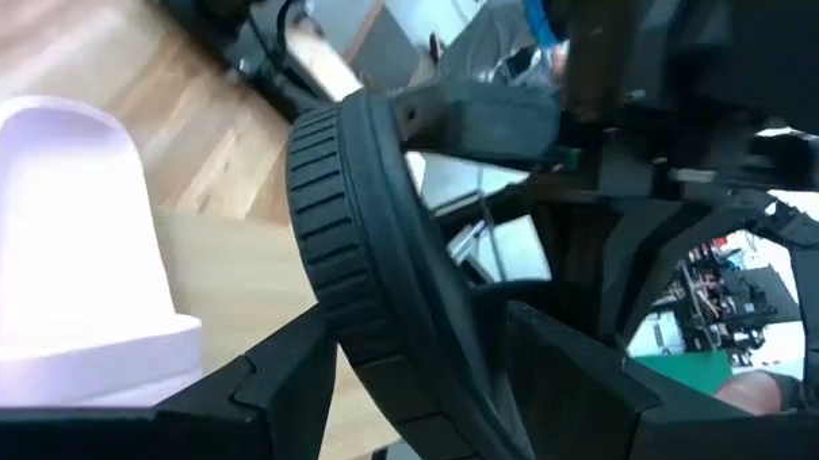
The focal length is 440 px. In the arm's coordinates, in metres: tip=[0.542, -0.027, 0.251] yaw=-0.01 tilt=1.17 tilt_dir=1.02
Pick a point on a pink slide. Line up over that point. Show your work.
Pink slide: at (62, 257)
Going straight down, the gripper lands at: (64, 434)
Offset right in the picture ~ -0.048 m
Offset up in the picture ~ 0.070 m
Picture right, in the arm's axes = (cos(yaw), sin(yaw)) = (cos(-0.01), sin(-0.01)) = (1.000, -0.010)
Picture up, in the arm's axes = (-sin(yaw), cos(yaw)) = (0.010, 1.000)
Move = offset right * picture right + offset up * picture up = -0.048 * (1.000, -0.010) + 0.070 * (0.010, 1.000) = (-0.047, 0.070) m
Goal = tip + move = (0.542, -0.027) + (-0.047, 0.070) = (0.495, 0.043) m
Distance to move = sqrt((-0.047)**2 + 0.070**2) = 0.084 m
Lined up before the move (within 0.02 m)? 0.084 >= 0.02, so no
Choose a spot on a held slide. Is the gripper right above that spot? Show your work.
Held slide: at (358, 257)
Going straight down, the gripper lands at: (64, 434)
Offset right in the picture ~ -0.028 m (measured in the arm's xy plane; from this camera angle, the point appears right of the landing spot)
Offset up in the picture ~ 0.006 m
Picture right, in the arm's axes = (cos(yaw), sin(yaw)) = (cos(-0.01), sin(-0.01)) = (1.000, -0.010)
Picture up, in the arm's axes = (-sin(yaw), cos(yaw)) = (0.010, 1.000)
Move = offset right * picture right + offset up * picture up = -0.028 * (1.000, -0.010) + 0.006 * (0.010, 1.000) = (-0.028, 0.006) m
Goal = tip + move = (0.542, -0.027) + (-0.028, 0.006) = (0.514, -0.021) m
Distance to move = sqrt((-0.028)**2 + 0.006**2) = 0.029 m
Lined up (within 0.02 m)? 0.029 >= 0.02, so no
